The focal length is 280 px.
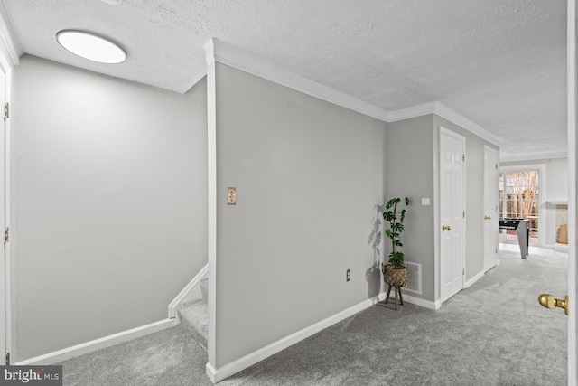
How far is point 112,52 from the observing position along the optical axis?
6.54 feet

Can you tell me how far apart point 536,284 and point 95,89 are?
610cm

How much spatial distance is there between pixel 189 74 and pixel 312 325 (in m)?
2.58

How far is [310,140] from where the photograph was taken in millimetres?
2682

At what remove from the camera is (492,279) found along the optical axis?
14.3ft

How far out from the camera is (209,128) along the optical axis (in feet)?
6.69

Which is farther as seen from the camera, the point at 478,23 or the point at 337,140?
the point at 337,140

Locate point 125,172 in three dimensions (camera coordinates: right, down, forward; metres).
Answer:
(-1.50, -0.19, 2.53)

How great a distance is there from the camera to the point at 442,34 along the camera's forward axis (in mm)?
1867

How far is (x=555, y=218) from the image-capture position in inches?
270

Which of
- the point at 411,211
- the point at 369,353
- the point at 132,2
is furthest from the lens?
the point at 411,211

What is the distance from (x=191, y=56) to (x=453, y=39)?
6.28 feet

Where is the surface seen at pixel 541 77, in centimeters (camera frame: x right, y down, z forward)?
(229, -105, 251)

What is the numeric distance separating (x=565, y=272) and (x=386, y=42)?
19.5 feet

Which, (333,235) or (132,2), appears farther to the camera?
(333,235)

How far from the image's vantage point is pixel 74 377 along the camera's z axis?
201 centimetres

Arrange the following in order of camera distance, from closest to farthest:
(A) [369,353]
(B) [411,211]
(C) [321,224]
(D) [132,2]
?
(D) [132,2] → (A) [369,353] → (C) [321,224] → (B) [411,211]

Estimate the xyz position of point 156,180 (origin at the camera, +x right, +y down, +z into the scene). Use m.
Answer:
(-1.29, -0.12, 2.71)

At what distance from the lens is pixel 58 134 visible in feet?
7.22

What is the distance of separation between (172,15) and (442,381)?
119 inches

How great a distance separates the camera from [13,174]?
201 centimetres

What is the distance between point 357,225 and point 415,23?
79.1 inches

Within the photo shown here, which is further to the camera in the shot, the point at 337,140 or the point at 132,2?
the point at 337,140
